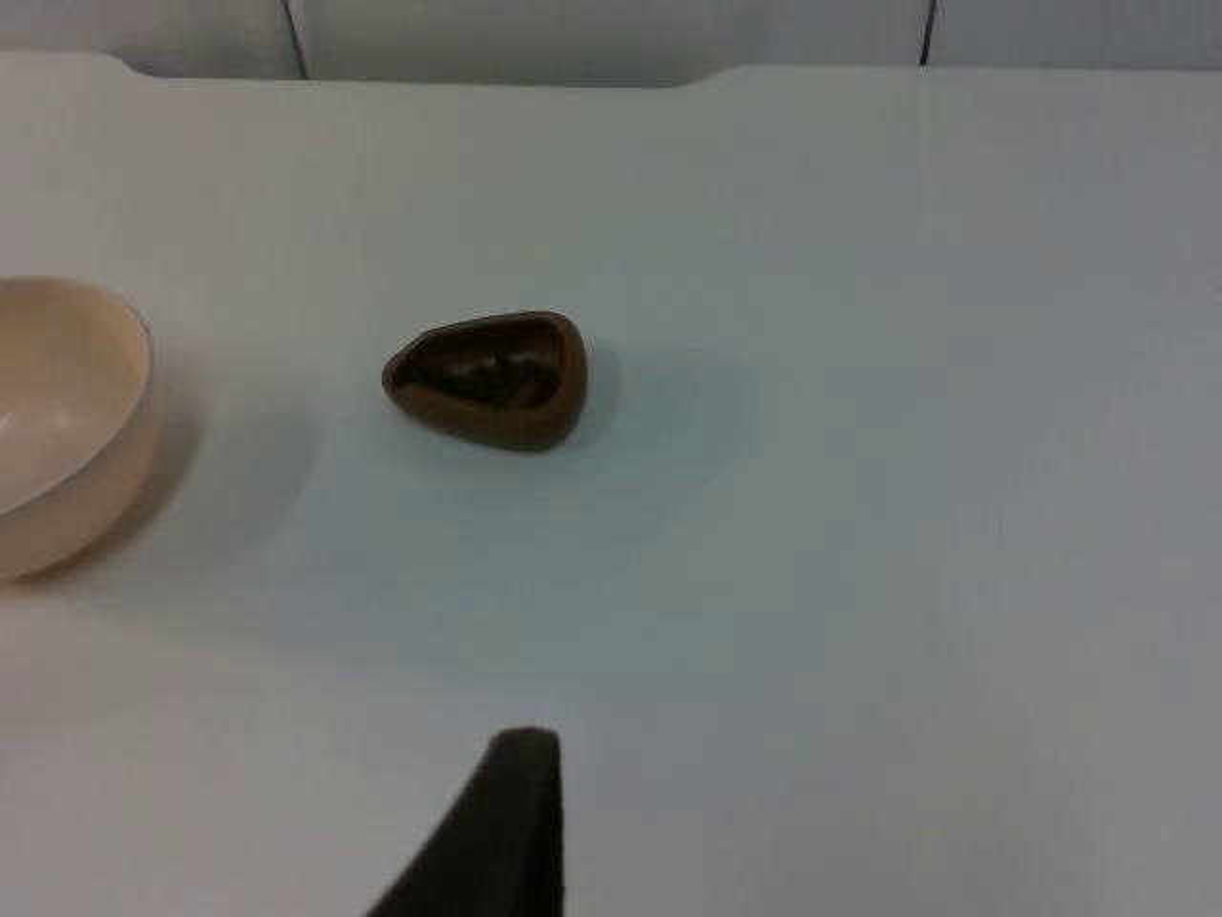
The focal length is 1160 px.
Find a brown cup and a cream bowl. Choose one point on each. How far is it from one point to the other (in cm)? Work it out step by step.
Brown cup: pixel (487, 379), depth ≈ 54.9 cm
Cream bowl: pixel (62, 432), depth ≈ 54.0 cm
Offset in the image plane ≈ 19.6 cm
Depth offset = 54.9 - 54.0 = 0.9 cm
Distance = √(offset in the image plane² + depth offset²) = √(19.6² + 0.9²) = 19.6 cm
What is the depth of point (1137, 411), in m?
0.527
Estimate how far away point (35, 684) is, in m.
0.462
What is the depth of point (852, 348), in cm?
56.4
